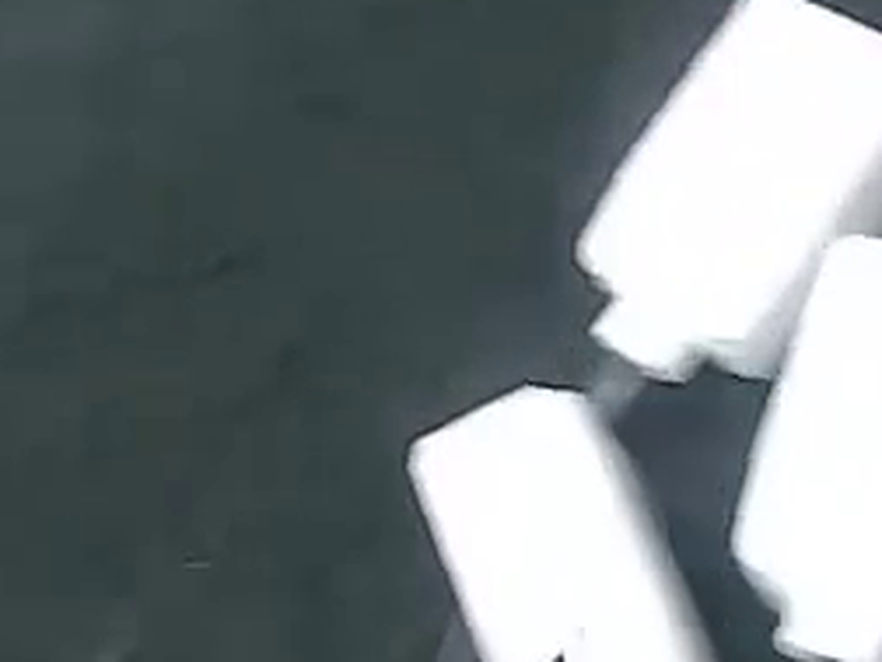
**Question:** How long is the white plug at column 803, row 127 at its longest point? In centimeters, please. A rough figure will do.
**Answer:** 6 centimetres.

